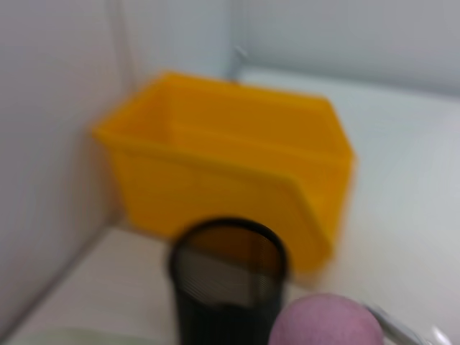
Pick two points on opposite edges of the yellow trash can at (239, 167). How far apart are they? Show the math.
Physical size ≈ 24.0 cm
Endpoints: (94, 133), (345, 193)
Apparent size = √((345 - 94)² + (193 - 133)²) = 258 px
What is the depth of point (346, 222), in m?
0.466
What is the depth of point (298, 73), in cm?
77.1
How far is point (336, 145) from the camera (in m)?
0.451
